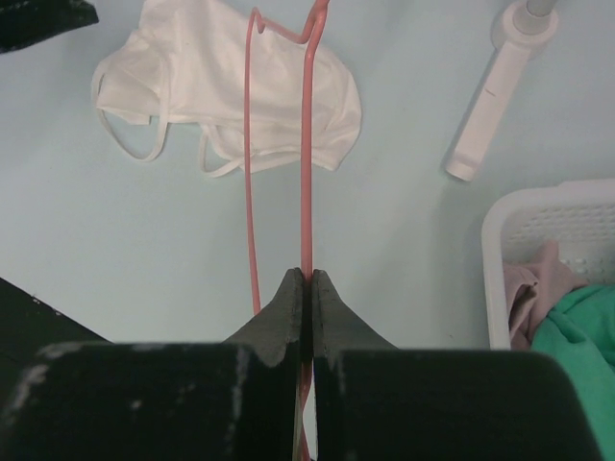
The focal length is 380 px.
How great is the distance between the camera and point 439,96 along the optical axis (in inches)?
15.89

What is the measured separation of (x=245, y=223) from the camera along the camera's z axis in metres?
0.39

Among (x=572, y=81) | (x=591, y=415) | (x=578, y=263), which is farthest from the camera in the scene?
(x=572, y=81)

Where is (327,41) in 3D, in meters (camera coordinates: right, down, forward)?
(0.017, -0.215, 0.421)

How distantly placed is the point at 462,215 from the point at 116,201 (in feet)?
1.20

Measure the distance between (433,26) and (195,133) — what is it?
292 mm

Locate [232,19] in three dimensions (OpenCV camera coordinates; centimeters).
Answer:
(-9.2, -24.6, 43.0)

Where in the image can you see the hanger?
[307,144]

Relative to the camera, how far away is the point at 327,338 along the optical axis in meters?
0.08

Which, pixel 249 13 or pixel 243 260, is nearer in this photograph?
pixel 243 260

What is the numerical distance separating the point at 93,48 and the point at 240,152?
0.23 meters

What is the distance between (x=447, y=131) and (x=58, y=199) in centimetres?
42.8

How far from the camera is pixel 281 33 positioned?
41.7 cm

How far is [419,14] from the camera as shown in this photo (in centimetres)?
42.0

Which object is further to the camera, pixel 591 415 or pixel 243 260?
pixel 243 260

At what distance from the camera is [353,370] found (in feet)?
0.11

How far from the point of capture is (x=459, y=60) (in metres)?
0.41

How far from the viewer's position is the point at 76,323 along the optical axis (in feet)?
1.26
